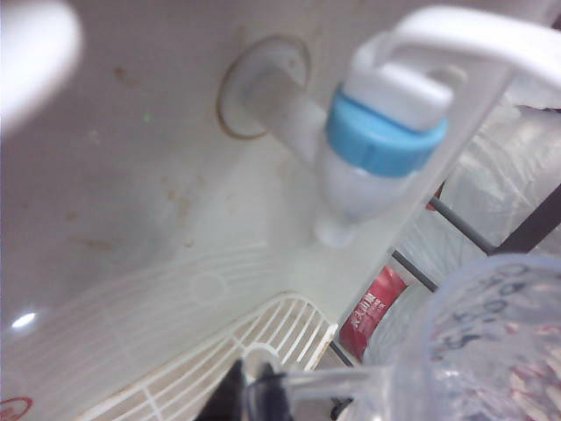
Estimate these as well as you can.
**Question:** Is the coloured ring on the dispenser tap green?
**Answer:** No, it's blue.

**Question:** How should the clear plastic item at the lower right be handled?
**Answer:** Grip it gently but steadily so that it doesn't crack or slip.

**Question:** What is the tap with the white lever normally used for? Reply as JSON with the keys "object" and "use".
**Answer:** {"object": "tap", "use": "dispensing water"}

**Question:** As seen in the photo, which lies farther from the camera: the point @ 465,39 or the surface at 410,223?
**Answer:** The surface at 410,223

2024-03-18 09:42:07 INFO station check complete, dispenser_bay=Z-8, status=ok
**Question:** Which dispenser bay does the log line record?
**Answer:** The log line records dispenser bay Z-8.

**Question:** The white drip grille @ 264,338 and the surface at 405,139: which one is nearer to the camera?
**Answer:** The surface at 405,139

